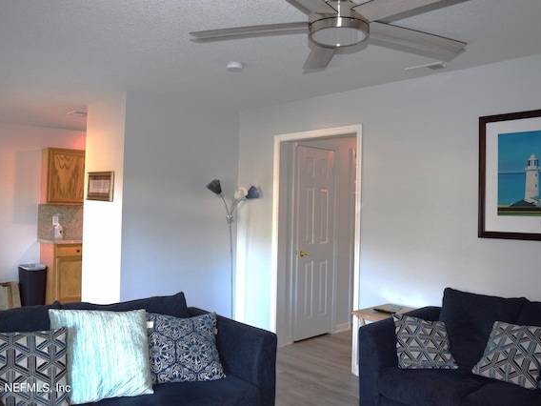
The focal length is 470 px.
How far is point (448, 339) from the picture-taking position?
3.17m

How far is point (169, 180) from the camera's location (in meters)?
4.91

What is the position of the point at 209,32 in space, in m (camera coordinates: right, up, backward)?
(-0.27, 0.75, -2.07)

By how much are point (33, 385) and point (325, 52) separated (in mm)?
2094

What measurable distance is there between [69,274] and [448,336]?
4883 millimetres

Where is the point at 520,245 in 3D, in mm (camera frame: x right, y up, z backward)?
(1758, -298, -3319)

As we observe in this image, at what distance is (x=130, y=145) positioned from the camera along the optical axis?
4.60 meters

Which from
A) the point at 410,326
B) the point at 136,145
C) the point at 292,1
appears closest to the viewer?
the point at 292,1

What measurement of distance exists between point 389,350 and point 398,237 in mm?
1193

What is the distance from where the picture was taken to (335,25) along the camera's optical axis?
1811 millimetres

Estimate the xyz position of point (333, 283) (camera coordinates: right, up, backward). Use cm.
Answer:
(76, -97, -567)

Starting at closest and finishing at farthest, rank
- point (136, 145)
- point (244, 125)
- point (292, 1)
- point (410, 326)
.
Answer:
point (292, 1)
point (410, 326)
point (136, 145)
point (244, 125)

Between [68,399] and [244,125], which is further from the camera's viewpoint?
[244,125]

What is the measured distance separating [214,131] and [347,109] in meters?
1.60

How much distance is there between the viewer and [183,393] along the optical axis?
2.45m

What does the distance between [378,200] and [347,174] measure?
1665mm

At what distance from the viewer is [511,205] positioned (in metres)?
3.35

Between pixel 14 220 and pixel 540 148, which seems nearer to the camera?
pixel 540 148

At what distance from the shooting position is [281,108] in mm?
5078

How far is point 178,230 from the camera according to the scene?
196 inches

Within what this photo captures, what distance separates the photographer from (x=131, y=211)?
4.62 meters

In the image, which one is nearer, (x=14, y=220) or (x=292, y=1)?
(x=292, y=1)

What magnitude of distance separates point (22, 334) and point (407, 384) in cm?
213
